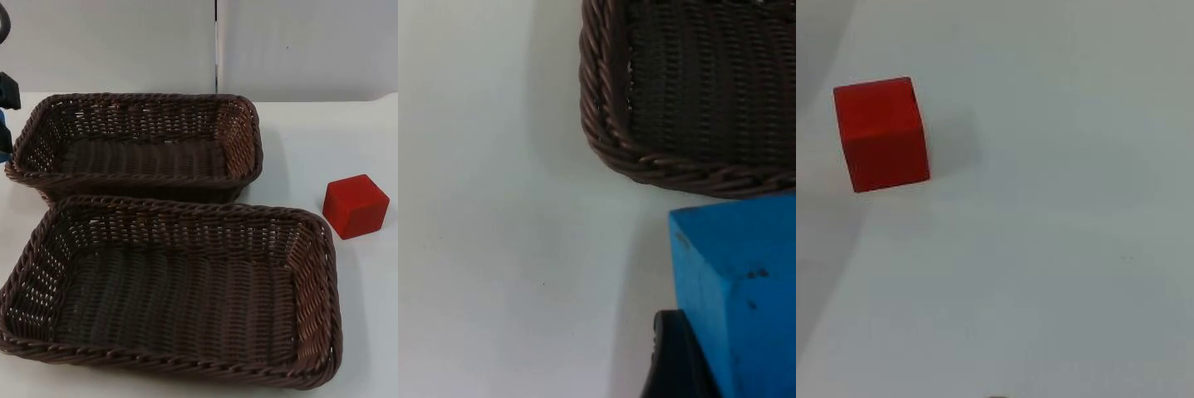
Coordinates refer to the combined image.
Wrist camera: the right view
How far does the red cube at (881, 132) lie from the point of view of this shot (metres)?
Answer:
0.487 metres
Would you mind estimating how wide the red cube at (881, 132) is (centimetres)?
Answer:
4.9 centimetres
